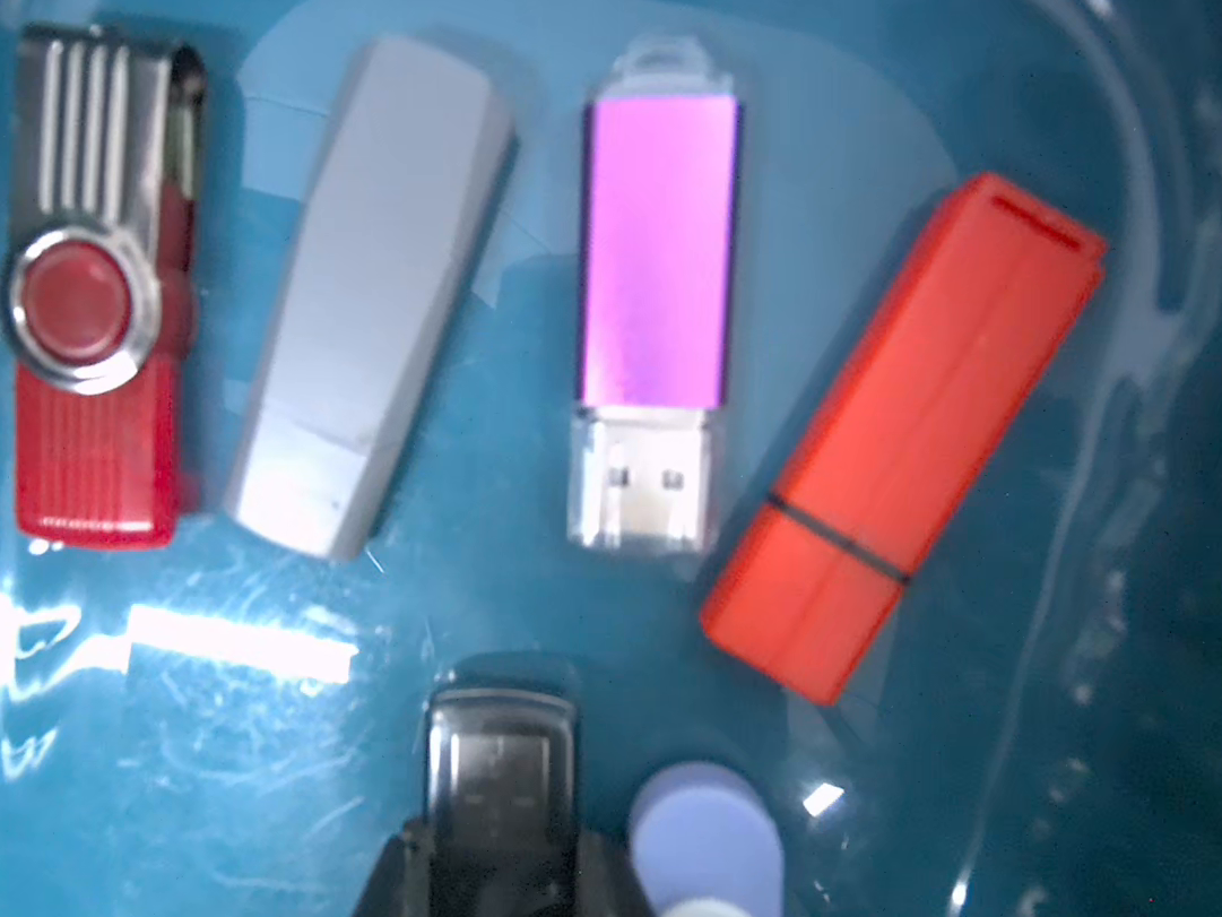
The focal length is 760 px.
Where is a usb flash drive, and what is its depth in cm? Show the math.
Pixel: (663, 143)
Opposite edges: (583, 290), (728, 298)
Apparent size = sqrt((728 - 583)^2 + (298 - 290)^2) = 145 px
True size: about 1.6 cm
Depth = focal length * true size / apparent size = 760 * 1.6 / 145 = 8.4 cm
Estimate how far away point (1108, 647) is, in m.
0.093
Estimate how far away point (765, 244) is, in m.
0.091
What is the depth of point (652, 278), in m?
0.085
